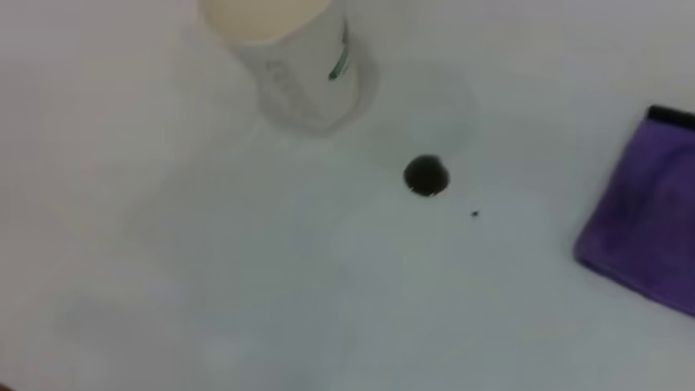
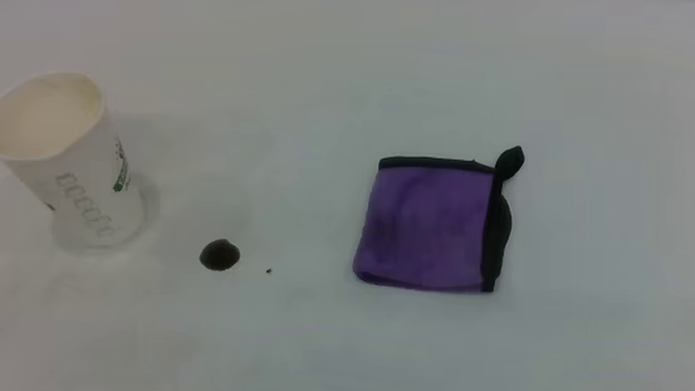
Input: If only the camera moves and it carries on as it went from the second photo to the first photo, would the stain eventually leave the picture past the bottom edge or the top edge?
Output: the top edge
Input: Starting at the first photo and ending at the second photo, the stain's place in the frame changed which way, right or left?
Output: left
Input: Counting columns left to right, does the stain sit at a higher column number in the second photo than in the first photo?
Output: no
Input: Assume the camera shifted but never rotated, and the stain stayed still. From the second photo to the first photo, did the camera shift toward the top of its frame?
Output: no
